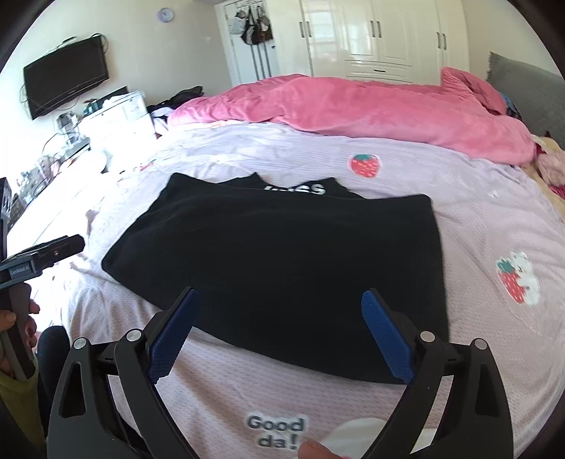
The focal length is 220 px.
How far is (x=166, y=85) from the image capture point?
1.773m

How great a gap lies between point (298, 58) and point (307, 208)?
2.626 m

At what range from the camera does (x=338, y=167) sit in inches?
14.45

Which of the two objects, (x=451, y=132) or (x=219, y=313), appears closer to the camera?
(x=219, y=313)

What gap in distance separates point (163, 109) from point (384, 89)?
181.9 cm

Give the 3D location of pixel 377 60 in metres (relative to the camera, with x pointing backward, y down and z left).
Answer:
(-1.690, -1.936, -1.090)

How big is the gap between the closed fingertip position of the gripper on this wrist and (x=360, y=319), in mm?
88

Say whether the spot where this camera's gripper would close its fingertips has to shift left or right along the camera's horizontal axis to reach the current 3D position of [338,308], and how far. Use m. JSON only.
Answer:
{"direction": "right", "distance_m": 0.051}

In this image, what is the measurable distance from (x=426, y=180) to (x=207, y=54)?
3296 millimetres

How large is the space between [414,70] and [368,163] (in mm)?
2509

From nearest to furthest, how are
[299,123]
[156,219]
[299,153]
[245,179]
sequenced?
1. [156,219]
2. [245,179]
3. [299,153]
4. [299,123]

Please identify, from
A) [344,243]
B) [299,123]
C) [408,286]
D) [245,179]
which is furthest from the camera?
[299,123]

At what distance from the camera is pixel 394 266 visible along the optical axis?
194mm

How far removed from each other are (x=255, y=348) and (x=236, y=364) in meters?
0.024

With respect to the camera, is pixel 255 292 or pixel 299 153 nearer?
pixel 255 292

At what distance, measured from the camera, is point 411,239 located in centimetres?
20.8

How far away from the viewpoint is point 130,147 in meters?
1.275

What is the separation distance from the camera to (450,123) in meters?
0.331

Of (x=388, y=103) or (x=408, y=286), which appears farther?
(x=388, y=103)

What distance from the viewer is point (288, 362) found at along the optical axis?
154mm

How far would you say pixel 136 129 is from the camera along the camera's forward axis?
50.73 inches

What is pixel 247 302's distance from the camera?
200 mm

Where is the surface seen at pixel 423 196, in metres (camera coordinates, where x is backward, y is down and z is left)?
(-0.241, -0.047, -0.190)

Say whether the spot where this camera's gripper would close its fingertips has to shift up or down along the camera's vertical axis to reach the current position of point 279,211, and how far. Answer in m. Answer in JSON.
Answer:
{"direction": "up", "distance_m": 0.064}

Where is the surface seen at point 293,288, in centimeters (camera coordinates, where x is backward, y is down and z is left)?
(-20.2, 5.3, -1.3)

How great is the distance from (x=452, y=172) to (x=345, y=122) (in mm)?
263

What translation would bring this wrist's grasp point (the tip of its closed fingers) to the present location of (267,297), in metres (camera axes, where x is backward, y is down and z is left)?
(-0.071, 0.026, 0.013)
